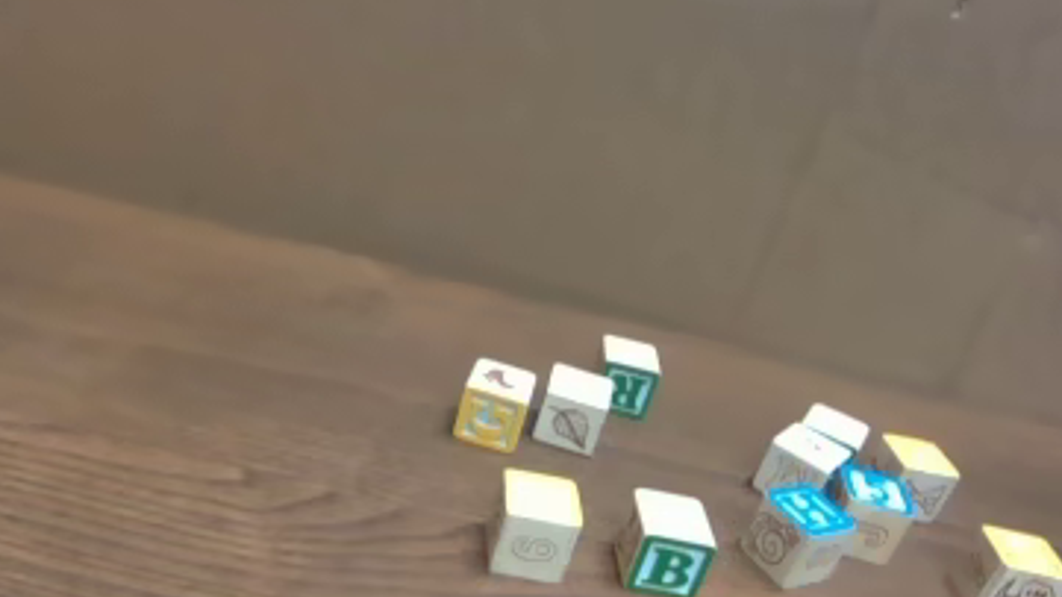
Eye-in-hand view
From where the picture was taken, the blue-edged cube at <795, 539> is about 40.7 cm away.
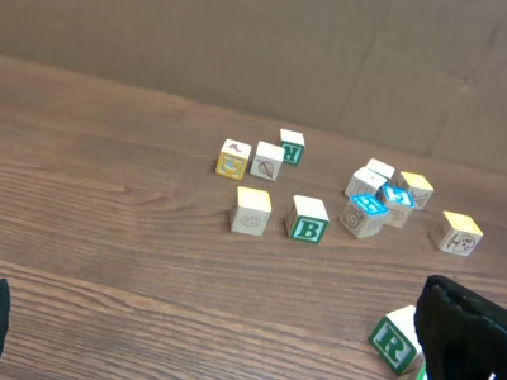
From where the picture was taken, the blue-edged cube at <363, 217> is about 40.7 cm away.
